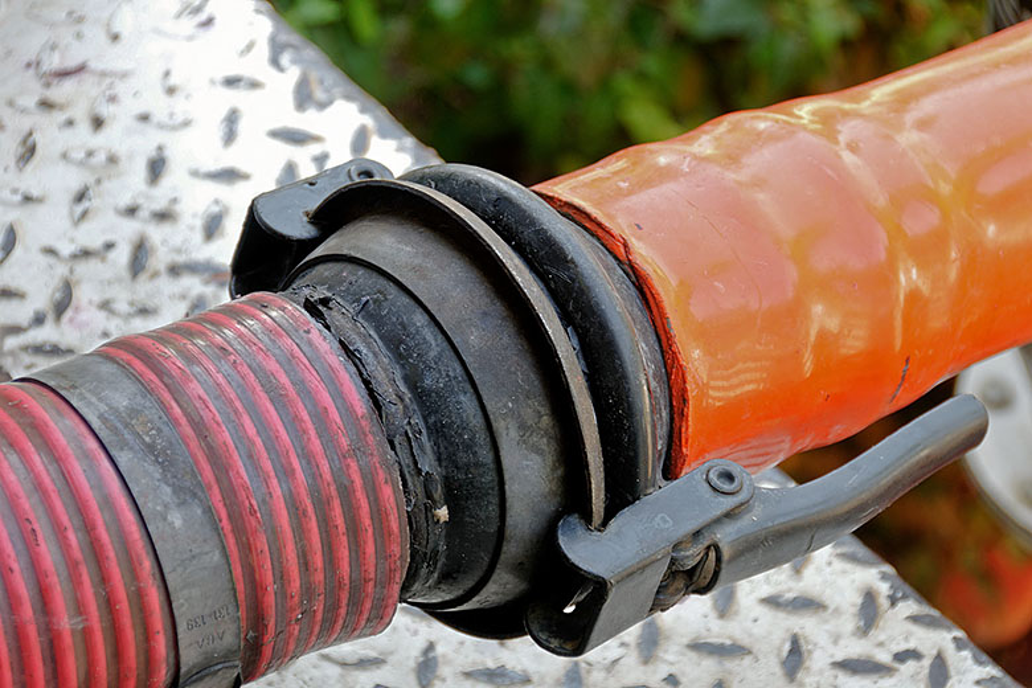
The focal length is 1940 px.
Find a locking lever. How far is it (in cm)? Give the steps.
Position in the image: (729, 531)
Opposite edges: (527, 614), (987, 424)
Size in the image = √((987 − 527)² + (614 − 424)²) = 498 px
Actual size ≈ 17.8 cm
Distance = focal length × actual size / size in the image = 1940 × 17.8 / 498 = 69.3 cm
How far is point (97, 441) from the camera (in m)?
0.625
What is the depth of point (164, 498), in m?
0.626
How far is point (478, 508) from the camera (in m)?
0.679
